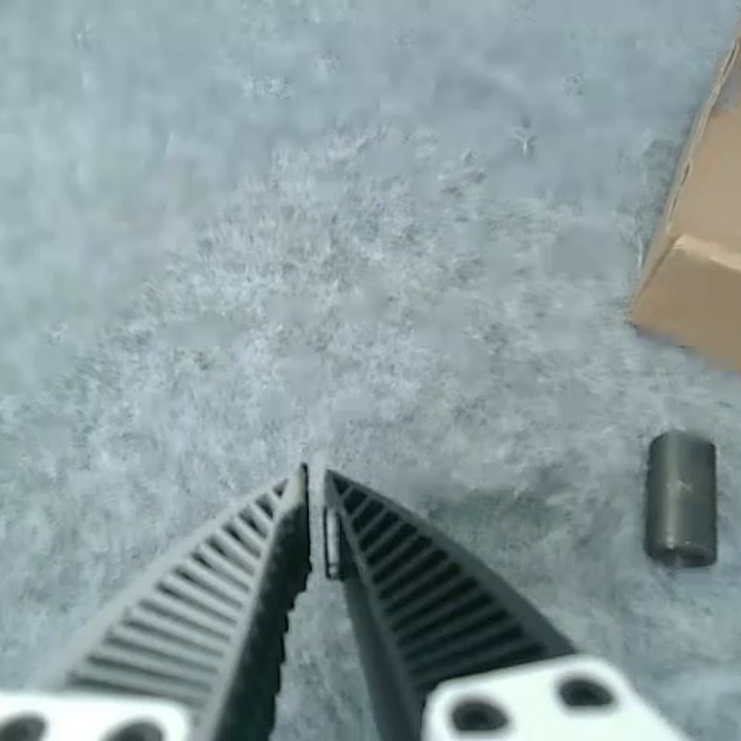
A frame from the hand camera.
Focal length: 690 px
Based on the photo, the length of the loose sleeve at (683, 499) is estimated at 3.7 cm.
